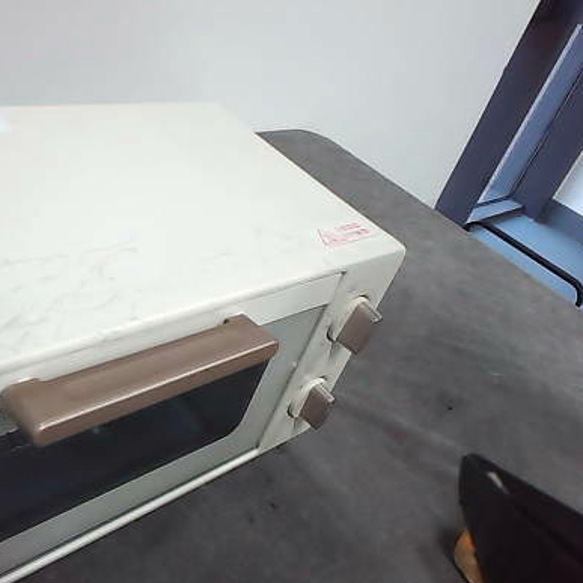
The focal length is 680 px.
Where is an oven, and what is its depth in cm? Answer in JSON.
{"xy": [33, 270], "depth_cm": 31.2}
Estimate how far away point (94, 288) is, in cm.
31.3
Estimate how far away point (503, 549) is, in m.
0.099
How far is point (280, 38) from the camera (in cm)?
101.2
